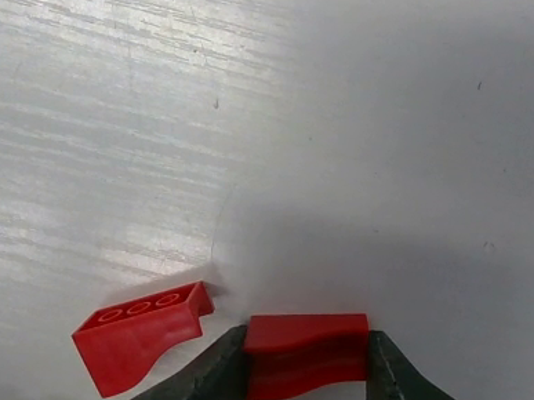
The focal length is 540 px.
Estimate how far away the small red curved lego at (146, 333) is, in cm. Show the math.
Real size ≈ 3.5 cm
Edges: (85, 364), (211, 301)
Size in pixels = sqrt((211 - 85)^2 + (364 - 301)^2) = 141 px
Distance = focal length * real size / size in pixels = 540 * 3.5 / 141 = 13.4 cm
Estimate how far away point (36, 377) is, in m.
0.15
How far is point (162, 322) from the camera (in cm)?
13.2
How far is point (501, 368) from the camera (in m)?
0.15
